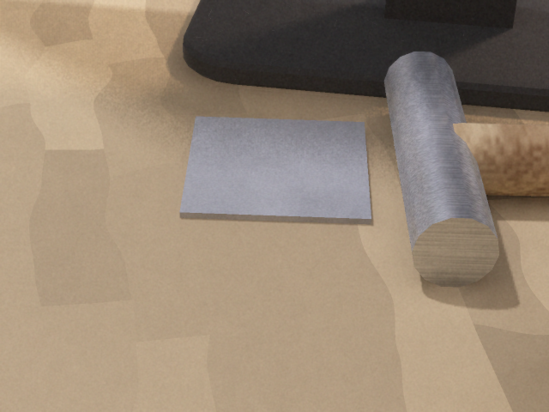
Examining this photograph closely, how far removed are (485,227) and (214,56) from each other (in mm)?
161

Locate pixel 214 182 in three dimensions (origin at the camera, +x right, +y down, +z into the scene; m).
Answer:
(-0.021, -0.008, 0.404)

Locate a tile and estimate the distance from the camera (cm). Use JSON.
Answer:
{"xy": [277, 171], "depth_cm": 41.1}

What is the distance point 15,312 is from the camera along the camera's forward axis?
0.347 m

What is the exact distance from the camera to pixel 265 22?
49.3 cm

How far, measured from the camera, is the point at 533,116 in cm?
45.2

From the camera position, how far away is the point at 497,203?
0.401 meters

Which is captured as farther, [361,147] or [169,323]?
[361,147]

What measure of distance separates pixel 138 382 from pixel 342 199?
109 mm

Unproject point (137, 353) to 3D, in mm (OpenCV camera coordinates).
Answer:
(-40, 42, 333)

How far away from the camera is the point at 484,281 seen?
365 millimetres

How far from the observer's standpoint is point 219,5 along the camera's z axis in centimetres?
50.6

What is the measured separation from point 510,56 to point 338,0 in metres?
0.085

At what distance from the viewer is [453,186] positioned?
0.361 meters

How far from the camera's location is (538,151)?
38.8cm

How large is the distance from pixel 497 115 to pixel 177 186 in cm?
13.3

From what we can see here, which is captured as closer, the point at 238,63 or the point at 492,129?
the point at 492,129

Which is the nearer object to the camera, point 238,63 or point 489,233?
point 489,233
